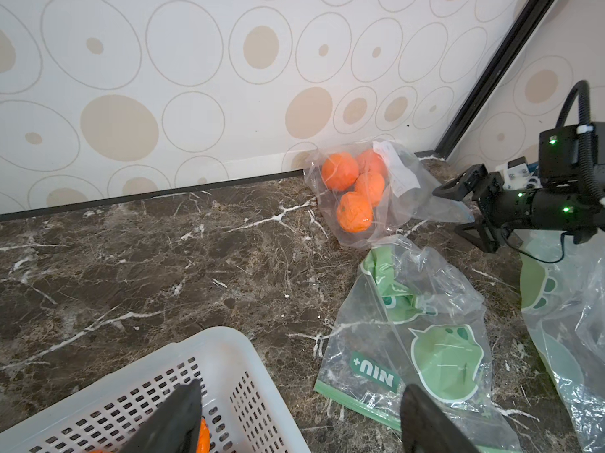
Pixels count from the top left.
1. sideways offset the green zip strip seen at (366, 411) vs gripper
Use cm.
8.8 centimetres right
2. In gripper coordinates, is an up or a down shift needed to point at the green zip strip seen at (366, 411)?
down
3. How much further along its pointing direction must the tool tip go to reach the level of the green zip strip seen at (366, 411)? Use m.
~0.167 metres
